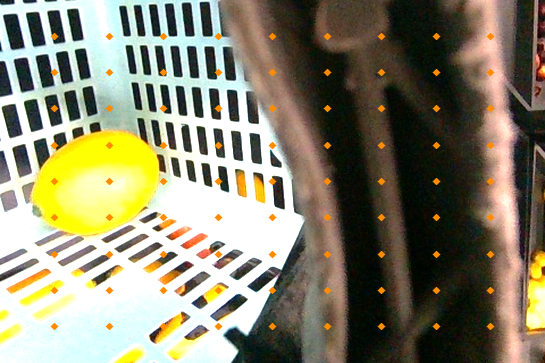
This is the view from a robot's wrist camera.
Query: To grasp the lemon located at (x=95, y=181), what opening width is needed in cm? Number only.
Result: 7.9
